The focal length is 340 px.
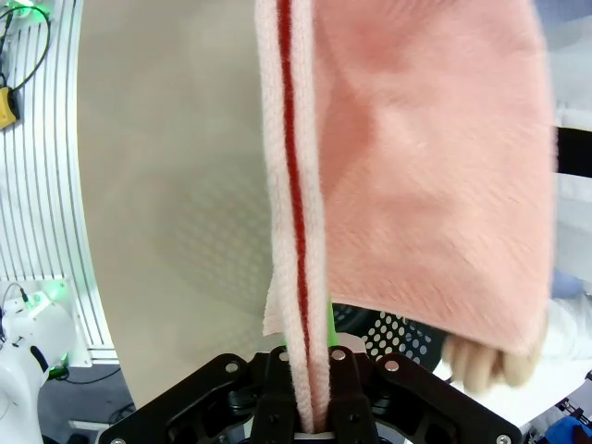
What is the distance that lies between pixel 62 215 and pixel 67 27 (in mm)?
418

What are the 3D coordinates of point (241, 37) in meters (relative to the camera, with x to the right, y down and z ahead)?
(-0.090, -0.306, 0.472)

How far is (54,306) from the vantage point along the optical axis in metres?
0.603

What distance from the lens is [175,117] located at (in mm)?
482

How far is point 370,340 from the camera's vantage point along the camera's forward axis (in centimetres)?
60.1

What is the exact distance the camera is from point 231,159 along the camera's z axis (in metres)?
0.518

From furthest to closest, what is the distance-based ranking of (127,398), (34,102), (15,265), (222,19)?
1. (127,398)
2. (15,265)
3. (34,102)
4. (222,19)

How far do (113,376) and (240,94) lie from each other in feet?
5.375

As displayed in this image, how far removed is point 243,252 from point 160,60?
1.148 feet

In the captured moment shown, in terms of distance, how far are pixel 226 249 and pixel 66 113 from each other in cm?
45.5

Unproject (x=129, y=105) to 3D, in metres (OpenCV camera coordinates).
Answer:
(-0.269, -0.194, 0.461)

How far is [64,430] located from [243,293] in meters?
2.082

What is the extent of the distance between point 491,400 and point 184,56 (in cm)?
124.6

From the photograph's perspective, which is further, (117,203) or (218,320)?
(218,320)

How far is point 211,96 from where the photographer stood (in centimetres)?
48.7

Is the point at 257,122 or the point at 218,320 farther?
the point at 218,320

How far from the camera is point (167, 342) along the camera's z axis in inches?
22.35

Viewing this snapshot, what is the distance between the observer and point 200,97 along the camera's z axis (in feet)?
1.586

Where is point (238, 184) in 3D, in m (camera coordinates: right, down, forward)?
(-0.096, -0.069, 0.530)

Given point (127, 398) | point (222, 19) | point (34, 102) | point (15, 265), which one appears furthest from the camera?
point (127, 398)

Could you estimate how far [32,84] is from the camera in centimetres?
51.0

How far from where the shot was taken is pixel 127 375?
0.566 m

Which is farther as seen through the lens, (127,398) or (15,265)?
(127,398)
